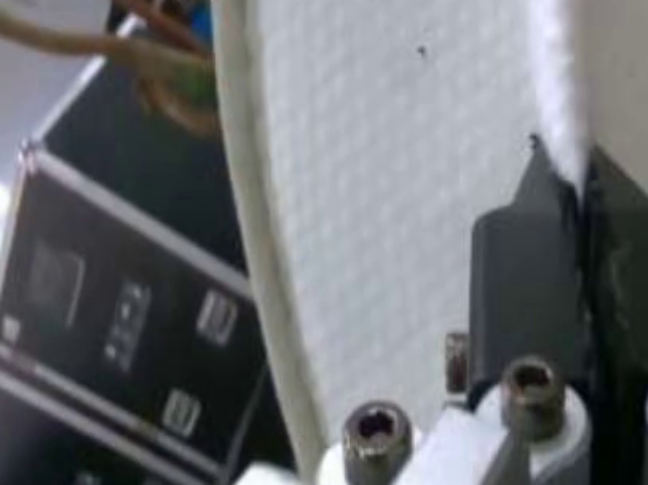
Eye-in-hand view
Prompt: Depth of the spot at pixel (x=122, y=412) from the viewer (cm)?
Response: Around 290.9 cm

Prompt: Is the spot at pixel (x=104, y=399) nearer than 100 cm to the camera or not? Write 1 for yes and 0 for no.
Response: 0

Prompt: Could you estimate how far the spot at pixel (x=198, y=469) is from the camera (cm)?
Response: Around 293.5 cm

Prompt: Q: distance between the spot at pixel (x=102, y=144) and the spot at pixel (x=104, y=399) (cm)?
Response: Around 67.9 cm

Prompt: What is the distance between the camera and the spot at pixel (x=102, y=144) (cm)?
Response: Around 267.2 cm

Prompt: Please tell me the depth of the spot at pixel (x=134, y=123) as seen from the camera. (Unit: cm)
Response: Around 276.0 cm

